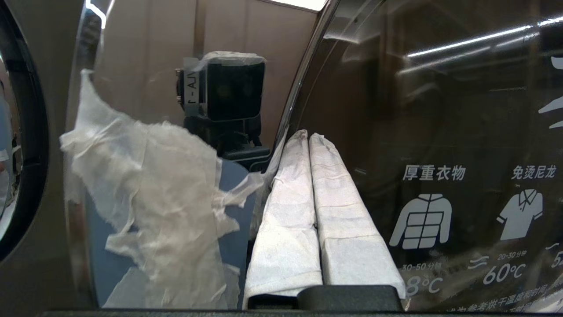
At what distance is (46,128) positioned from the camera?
13.36 inches

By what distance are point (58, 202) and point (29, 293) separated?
14.3 centimetres

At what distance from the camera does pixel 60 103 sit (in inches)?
12.95

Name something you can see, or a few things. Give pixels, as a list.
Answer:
- dryer door [440, 132]

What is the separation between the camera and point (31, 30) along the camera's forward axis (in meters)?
0.31

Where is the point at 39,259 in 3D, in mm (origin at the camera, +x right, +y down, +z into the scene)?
(-316, 128, 374)

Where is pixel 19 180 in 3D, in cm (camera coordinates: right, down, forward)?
(-32.0, 2.3, 34.9)

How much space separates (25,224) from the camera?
0.36 m

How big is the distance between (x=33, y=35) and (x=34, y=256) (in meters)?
0.27

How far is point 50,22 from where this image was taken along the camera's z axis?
30.5cm

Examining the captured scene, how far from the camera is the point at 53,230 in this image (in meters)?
0.37

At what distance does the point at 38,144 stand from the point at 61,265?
0.16 metres

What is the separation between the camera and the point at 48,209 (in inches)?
14.18

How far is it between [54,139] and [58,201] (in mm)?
79

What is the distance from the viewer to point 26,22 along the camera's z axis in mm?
305
